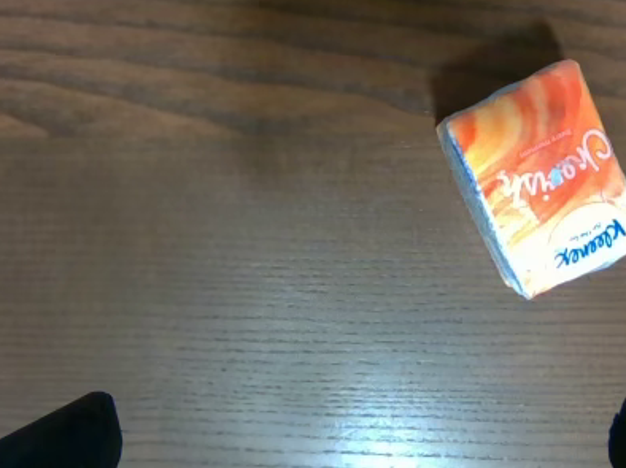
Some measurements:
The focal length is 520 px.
- Please estimate how far the small orange packet lies ahead of the gripper tips along its pointing axis.
(1) 3.8 inches
(2) 5.7 inches
- (1)
- alignment move for the small orange packet?
(1) 2.6 inches right, 0.1 inches up
(2) 2.6 inches left, 0.1 inches up
- (1)
